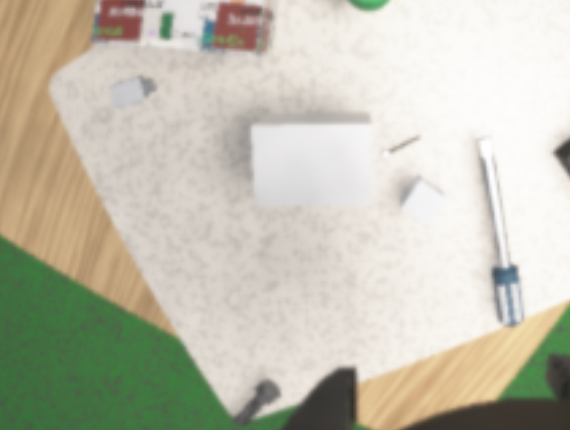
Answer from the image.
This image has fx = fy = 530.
Give the depth of the cube at (422, 198) relative to the camera.
11.6 inches
Of the bolt at (255, 407) and the box at (187, 9), which has the smaller depth?
the box
How far does pixel (112, 144) lie from the point of view of this shot?
13.0 inches
Which is the more distant of the block at (314, 160) and pixel (279, 31)?
pixel (279, 31)
Tell me how far into the scene the screwdriver at (501, 271) sits, measured from the camera.
12.0 inches
